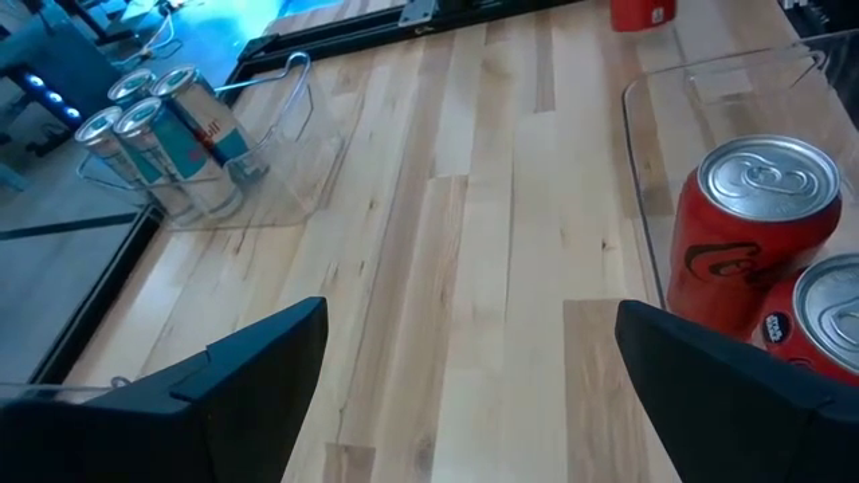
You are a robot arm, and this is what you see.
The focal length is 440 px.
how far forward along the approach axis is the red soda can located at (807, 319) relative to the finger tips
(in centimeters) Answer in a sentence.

The remaining forward travel before the fingers are even with the red soda can located at (807, 319) is 4.9 centimetres.

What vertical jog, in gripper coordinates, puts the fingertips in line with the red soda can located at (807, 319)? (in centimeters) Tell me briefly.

Shift 2.7 centimetres down.

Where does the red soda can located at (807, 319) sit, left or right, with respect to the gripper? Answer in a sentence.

In this image, the red soda can located at (807, 319) sits on the gripper's right.

